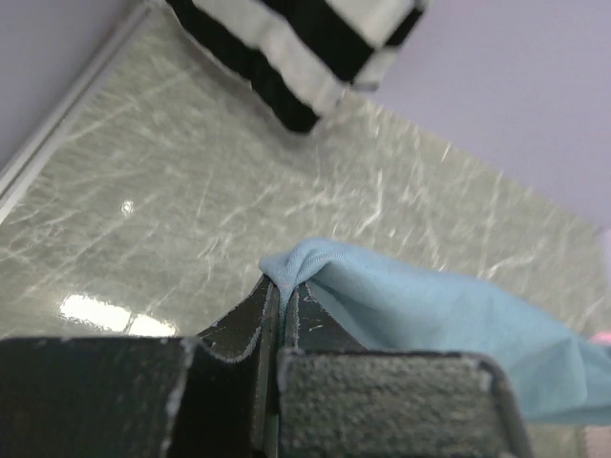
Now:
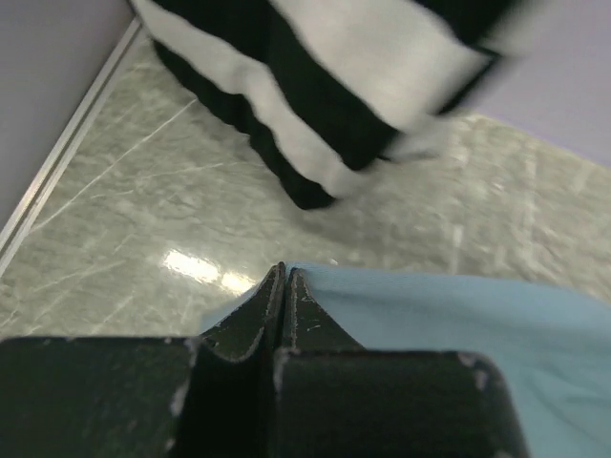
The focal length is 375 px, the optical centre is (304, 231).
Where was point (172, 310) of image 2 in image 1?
[189, 207]
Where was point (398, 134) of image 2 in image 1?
[371, 52]
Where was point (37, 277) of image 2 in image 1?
[73, 174]
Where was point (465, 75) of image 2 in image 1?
[408, 14]
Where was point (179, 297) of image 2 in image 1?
[194, 198]
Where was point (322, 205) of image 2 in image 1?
[304, 129]
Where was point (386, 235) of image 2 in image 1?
[335, 171]
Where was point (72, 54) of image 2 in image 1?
[100, 19]
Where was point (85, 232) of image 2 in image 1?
[113, 146]
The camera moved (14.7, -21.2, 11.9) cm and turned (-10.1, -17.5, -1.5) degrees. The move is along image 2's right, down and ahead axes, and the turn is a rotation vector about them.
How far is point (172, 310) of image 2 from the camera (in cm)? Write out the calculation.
Same point in image 1: (189, 207)
Lens distortion: small
With the camera's turn undone = (189, 207) rotated by (10.1, 17.5, 1.5) degrees = (307, 140)
Parallax in y = 140 - 310 = -170 px
Pixels from centre = 140 - 231 = -91 px
Depth = (focal length × move down - pixels from centre × move ahead) / parallax = (375 × (-21.2) - (-91) × 11.9) / (-170) = (-7950 - (-1082.9)) / (-170) = -6867.1 / (-170) = 40.4 cm
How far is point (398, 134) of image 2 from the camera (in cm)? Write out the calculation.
Same point in image 1: (371, 52)
Lens distortion: small
With the camera's turn undone = (371, 52) rotated by (10.1, 17.5, 1.5) degrees = (525, -63)
Parallax in y = -63 - 134 = -197 px
Pixels from centre = -63 - 231 = -294 px
Depth = (focal length × move down - pixels from centre × move ahead) / parallax = (375 × (-21.2) - (-294) × 11.9) / (-197) = (-7950 - (-3498.6)) / (-197) = -4451.4 / (-197) = 22.6 cm
